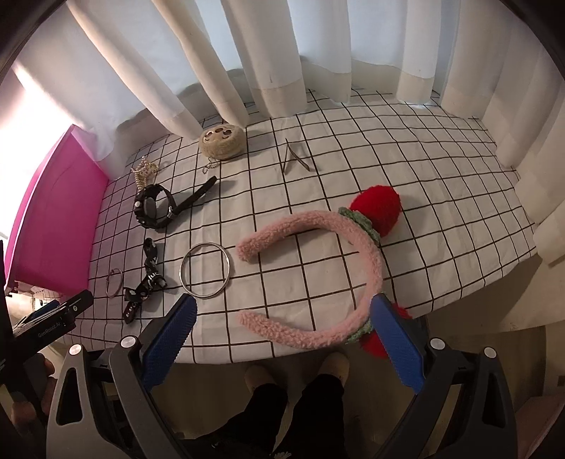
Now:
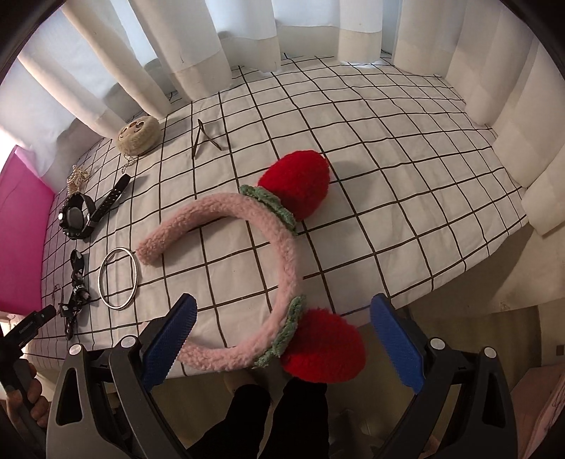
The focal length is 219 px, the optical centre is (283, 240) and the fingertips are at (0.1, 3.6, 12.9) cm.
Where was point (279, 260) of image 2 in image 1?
[370, 266]
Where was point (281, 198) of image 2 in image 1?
[372, 222]
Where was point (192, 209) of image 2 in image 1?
[298, 219]
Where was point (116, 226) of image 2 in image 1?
[203, 222]
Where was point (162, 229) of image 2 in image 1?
[267, 232]
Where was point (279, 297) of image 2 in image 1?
[369, 292]
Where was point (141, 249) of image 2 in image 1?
[244, 246]
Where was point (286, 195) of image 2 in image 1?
[374, 219]
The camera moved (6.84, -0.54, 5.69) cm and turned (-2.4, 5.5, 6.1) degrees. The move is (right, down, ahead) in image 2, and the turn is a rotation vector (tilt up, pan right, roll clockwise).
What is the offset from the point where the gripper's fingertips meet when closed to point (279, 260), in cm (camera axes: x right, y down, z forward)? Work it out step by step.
Match in image 1: (370, 266)
Lens distortion: too large to triangulate
Depth by eye ~ 14.7 cm
Right of the camera = (x - centre x) * depth / focal length = (279 - 283) * 14.7 / 219 = -0.3 cm
Down from the camera = (y - centre y) * depth / focal length = (260 - 240) * 14.7 / 219 = 1.3 cm
Offset = (right, down, depth) - fingertips = (-0.3, 1.3, 14.7) - (0.1, 3.6, 12.9) = (-0.4, -2.3, 1.8) cm
Between the fingers? no
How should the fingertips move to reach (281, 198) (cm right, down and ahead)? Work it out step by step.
Match in image 1: (372, 222)
Lens distortion: too large to triangulate
Depth by eye ~ 16.4 cm
Right of the camera = (x - centre x) * depth / focal length = (281 - 283) * 16.4 / 219 = -0.1 cm
Down from the camera = (y - centre y) * depth / focal length = (198 - 240) * 16.4 / 219 = -3.1 cm
Offset = (right, down, depth) - fingertips = (-0.1, -3.1, 16.4) - (0.1, 3.6, 12.9) = (-0.2, -6.7, 3.5) cm
Between the fingers? no
